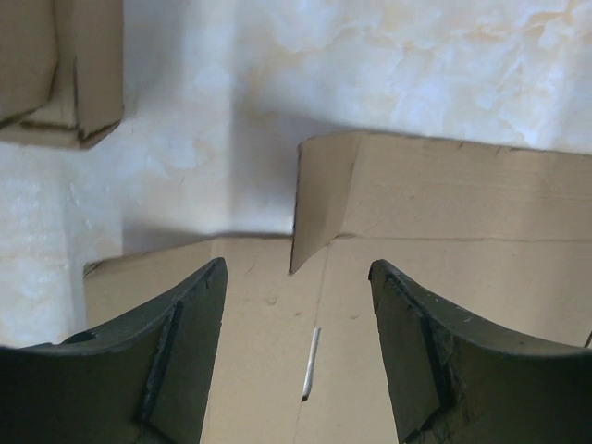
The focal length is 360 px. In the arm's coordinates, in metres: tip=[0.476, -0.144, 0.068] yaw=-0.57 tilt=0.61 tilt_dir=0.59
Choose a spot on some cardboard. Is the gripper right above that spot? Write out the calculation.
Cardboard: pixel (486, 224)
Going straight down, the gripper lands at: (280, 231)
Gap right in the image ≈ 0.135 m
Gap up in the image ≈ -0.011 m
Image right, in the arm's axes = (cos(yaw), sin(yaw)) = (cos(-0.57), sin(-0.57)) = (0.842, -0.540)
Image up, in the arm's axes = (-sin(yaw), cos(yaw)) = (0.540, 0.842)
Move = gap right × image right + gap up × image up = 0.135 × (0.842, -0.540) + (-0.011) × (0.540, 0.842) = (0.108, -0.082) m
New position = tip + move = (0.476, -0.144) + (0.108, -0.082) = (0.584, -0.226) m
Length of the move = √(0.108² + (-0.082)²) = 0.136 m
Lined up (within 0.02 m)? 0.136 ≥ 0.02, so no
